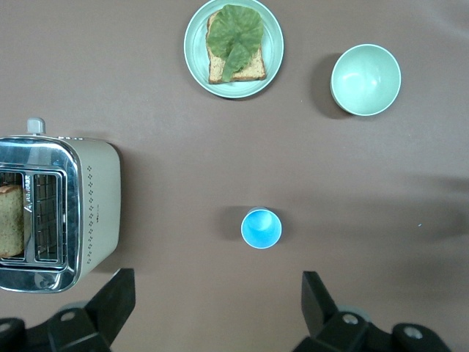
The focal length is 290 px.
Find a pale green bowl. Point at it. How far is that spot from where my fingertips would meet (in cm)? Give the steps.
Where the fingertips would meet: pixel (218, 286), depth ~ 16.4 cm
Pale green bowl: pixel (365, 80), depth ~ 58.1 cm
Forward = object depth - fingertip depth = 58.1 - 16.4 = 41.7 cm
Right of the fingertips ~ 27.5 cm
Down from the fingertips ~ -26.6 cm
Straight-line distance = sqrt(forward**2 + right**2 + down**2) = sqrt(41.7**2 + 27.5**2 + (-26.6)**2) = 56.6 cm
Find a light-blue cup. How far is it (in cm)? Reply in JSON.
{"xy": [261, 226], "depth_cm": 61.1}
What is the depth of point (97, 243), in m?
0.510
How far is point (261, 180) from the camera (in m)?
0.616
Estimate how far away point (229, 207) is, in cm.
62.2
